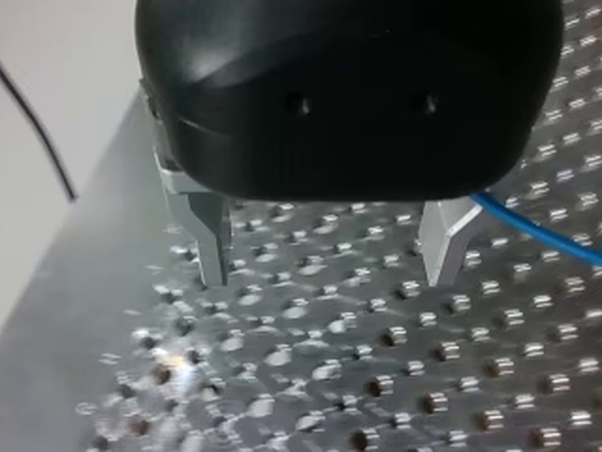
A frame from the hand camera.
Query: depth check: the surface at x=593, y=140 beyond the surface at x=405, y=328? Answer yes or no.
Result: Yes.
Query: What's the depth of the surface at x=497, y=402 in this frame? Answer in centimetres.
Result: 21.1cm.
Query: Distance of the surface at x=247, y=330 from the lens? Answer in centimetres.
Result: 22.7cm.
